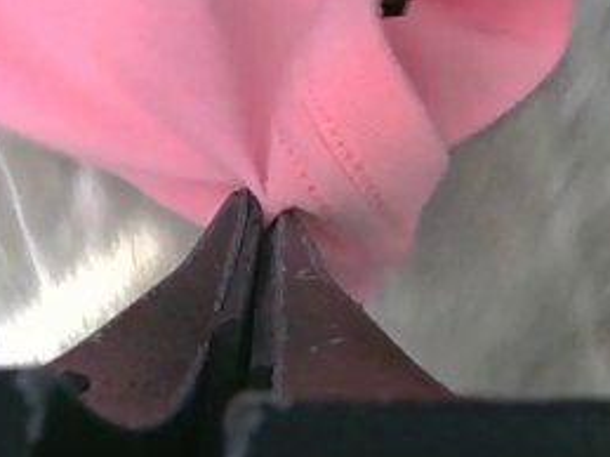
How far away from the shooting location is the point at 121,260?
14.02 inches

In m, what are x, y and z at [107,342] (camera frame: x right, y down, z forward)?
(-0.019, 0.011, 0.089)

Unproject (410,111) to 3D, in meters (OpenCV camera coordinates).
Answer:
(0.017, -0.018, 0.144)

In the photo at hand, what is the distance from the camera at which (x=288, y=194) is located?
0.472ft

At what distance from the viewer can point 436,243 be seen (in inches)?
14.19

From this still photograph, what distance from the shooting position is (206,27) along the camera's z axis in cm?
33.6

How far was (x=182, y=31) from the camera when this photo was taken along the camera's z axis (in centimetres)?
33.3

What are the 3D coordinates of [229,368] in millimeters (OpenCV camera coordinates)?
(-7, 12, 83)

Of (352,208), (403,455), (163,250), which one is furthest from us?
(163,250)

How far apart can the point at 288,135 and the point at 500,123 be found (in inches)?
9.26

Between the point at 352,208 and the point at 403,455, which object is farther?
the point at 352,208

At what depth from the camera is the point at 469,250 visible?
36.1cm

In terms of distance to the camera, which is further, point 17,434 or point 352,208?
point 352,208

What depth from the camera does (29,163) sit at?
35.8 cm

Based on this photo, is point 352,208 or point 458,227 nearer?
point 352,208

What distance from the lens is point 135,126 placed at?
0.331 metres

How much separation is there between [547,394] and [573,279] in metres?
0.045

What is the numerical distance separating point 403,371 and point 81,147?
0.276m

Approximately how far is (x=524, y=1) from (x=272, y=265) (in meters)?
0.251

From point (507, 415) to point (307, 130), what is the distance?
0.112 m

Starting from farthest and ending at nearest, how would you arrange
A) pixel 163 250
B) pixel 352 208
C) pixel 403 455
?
pixel 163 250, pixel 352 208, pixel 403 455

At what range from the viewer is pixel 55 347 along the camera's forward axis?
0.352 meters
